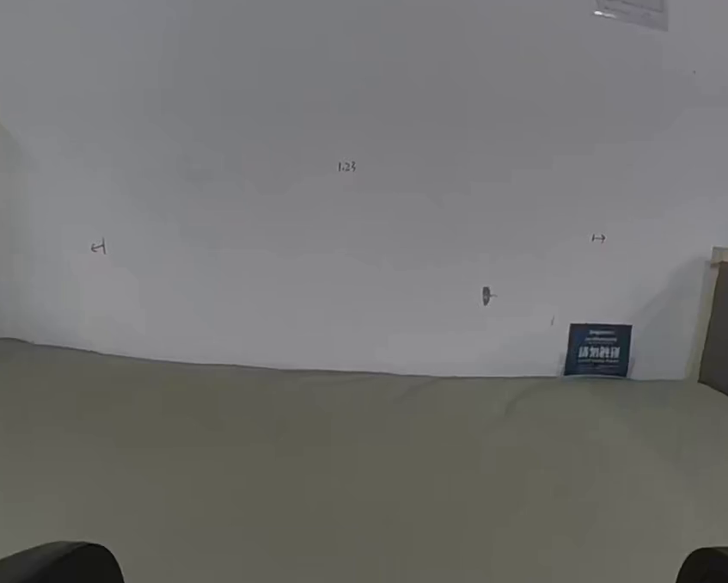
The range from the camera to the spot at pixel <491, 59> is 40.2 inches.
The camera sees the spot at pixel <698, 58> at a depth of 38.4 inches.
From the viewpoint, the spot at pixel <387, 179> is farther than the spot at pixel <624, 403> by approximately 6.7 inches.
